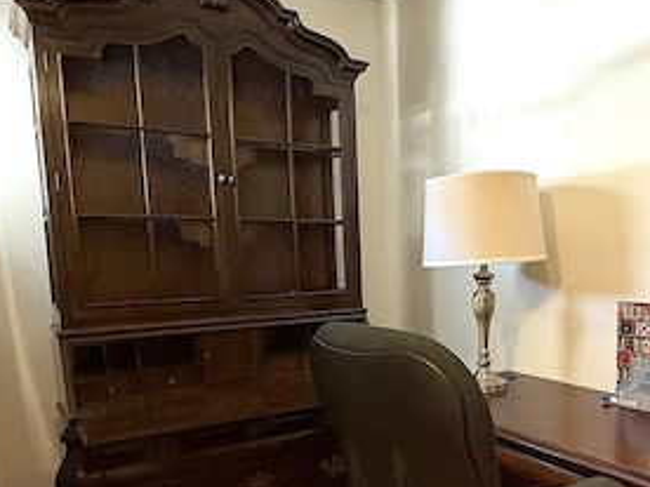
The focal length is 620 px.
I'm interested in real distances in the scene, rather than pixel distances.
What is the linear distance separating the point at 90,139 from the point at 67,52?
0.29 meters

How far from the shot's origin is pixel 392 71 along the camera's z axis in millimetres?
2867

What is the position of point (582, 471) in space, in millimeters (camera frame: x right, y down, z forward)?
(571, 508, 1237)

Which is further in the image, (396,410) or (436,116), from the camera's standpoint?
(436,116)

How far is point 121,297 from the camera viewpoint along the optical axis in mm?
2204

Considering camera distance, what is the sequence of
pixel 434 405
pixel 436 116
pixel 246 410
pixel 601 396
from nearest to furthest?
pixel 434 405 < pixel 601 396 < pixel 246 410 < pixel 436 116

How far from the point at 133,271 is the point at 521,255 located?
130 centimetres

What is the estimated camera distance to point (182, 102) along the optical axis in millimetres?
2313

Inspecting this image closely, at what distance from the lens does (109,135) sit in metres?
2.26

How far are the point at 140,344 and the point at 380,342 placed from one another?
1.38 meters

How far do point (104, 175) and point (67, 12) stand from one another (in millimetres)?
476

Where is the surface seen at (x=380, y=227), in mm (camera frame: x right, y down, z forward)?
(277, -65, 2905)

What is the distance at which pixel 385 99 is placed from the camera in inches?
115

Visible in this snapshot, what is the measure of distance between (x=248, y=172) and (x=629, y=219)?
1.33m

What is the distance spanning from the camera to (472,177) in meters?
1.81

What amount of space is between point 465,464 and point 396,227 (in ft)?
6.46

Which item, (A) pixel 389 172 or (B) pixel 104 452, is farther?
(A) pixel 389 172

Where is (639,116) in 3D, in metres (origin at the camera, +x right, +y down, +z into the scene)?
(0.91, -0.37, 1.70)

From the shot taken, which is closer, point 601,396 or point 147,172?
point 601,396

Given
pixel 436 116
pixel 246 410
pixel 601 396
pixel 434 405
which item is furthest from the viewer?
pixel 436 116

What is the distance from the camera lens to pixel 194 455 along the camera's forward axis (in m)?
2.00

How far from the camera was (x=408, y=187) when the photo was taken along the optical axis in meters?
2.82

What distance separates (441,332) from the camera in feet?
8.47
